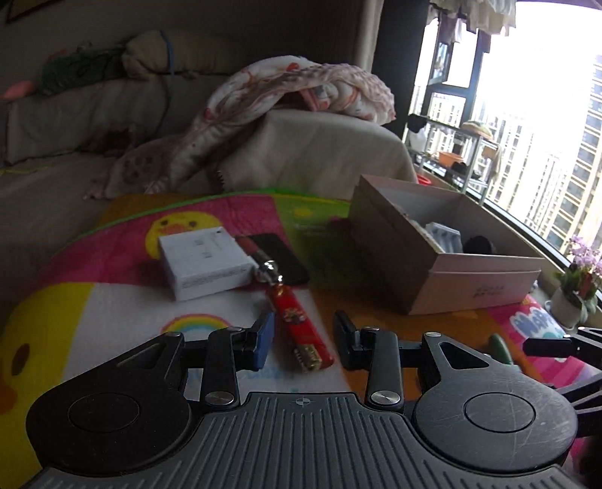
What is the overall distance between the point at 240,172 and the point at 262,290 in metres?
0.227

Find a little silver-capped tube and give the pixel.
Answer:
[260, 260]

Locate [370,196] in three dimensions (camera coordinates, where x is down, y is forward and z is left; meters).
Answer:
(-0.063, 0.334, -0.084)

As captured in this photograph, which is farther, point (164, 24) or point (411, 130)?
point (411, 130)

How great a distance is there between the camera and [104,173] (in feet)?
1.790

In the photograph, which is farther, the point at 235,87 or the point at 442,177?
the point at 442,177

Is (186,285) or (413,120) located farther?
(413,120)

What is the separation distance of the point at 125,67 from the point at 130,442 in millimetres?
1088

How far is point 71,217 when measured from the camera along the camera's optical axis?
0.423 meters

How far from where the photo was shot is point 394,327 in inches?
8.90

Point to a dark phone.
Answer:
(282, 260)

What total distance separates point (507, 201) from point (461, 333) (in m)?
2.414

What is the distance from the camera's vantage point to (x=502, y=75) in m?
1.681

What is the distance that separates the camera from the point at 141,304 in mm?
192

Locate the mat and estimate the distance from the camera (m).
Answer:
(124, 301), 0.188 m

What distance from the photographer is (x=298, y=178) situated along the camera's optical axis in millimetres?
455

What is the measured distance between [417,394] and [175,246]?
22.6cm

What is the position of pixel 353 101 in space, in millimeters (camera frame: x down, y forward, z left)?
(-272, 465, -96)

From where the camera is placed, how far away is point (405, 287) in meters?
0.249

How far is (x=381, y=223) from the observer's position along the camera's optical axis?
0.995 ft

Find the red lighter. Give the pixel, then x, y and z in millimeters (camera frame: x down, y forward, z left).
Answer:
[301,331], at (59, 195, 0)

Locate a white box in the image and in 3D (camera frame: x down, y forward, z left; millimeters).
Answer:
(203, 263), at (12, 216, 78)
